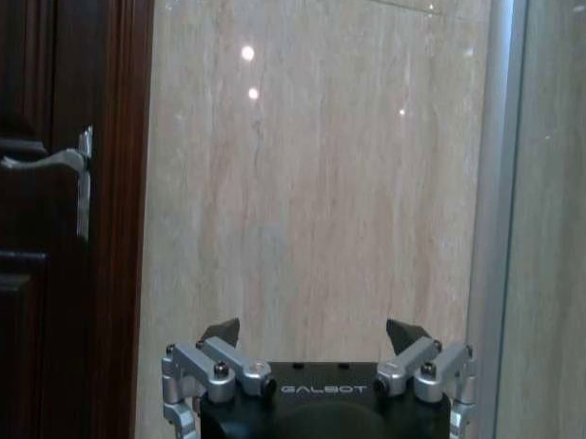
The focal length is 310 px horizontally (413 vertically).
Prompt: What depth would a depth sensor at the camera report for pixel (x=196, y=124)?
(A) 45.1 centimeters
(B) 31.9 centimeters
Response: (A) 45.1 centimeters

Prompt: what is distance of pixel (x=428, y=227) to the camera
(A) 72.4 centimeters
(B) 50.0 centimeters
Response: (B) 50.0 centimeters

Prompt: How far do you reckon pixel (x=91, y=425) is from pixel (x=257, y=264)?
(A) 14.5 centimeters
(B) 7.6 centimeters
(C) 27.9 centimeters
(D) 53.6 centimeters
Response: (C) 27.9 centimeters

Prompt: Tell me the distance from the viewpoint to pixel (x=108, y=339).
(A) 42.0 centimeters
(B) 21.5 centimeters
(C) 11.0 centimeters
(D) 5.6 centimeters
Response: (A) 42.0 centimeters

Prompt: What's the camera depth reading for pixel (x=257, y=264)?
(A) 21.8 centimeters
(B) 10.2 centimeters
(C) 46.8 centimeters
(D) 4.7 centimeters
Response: (C) 46.8 centimeters

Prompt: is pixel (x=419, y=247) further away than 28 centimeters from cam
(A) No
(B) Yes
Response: (B) Yes

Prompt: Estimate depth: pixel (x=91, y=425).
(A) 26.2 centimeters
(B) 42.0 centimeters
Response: (B) 42.0 centimeters

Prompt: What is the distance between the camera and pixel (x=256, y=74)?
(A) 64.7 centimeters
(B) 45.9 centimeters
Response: (B) 45.9 centimeters

